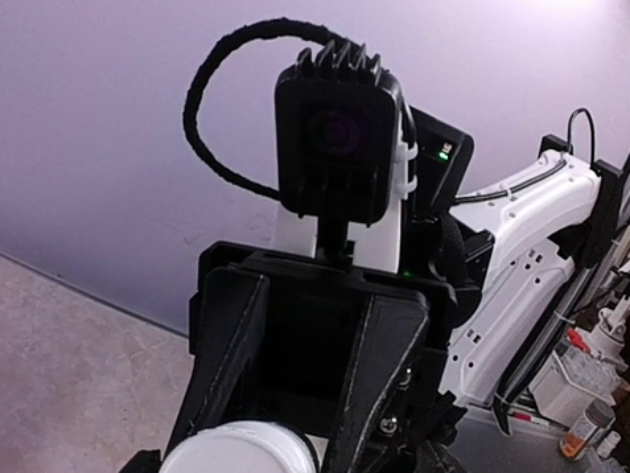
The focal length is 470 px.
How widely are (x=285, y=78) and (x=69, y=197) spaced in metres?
0.622

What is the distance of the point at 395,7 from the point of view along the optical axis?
54.4cm

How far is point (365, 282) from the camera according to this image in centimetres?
16.2

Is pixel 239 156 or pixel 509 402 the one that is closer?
pixel 239 156

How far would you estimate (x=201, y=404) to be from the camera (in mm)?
114

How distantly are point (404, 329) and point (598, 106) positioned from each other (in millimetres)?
627

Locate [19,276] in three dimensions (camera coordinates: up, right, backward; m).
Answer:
(-0.056, -0.414, -0.562)

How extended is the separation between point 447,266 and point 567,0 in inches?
20.74

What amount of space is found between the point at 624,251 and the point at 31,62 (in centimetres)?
96.3

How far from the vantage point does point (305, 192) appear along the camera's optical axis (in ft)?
0.475

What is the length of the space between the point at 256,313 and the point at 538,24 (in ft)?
1.976

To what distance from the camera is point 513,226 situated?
1.060 feet

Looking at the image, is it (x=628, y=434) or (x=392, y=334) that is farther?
(x=628, y=434)

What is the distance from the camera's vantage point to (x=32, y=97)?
1.895 feet

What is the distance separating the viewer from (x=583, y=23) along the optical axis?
0.540 m

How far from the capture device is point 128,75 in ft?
1.876

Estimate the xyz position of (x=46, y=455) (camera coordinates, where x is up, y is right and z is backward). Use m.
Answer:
(-0.208, -0.251, -0.357)

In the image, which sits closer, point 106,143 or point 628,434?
point 106,143

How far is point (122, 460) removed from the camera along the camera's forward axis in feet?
1.299

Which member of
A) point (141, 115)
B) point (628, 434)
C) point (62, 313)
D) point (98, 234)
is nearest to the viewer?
point (62, 313)

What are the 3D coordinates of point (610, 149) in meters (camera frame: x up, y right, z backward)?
(0.130, 0.449, -0.602)

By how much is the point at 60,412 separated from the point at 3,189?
41.1cm

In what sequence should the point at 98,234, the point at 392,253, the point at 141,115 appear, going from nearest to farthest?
the point at 392,253
the point at 141,115
the point at 98,234
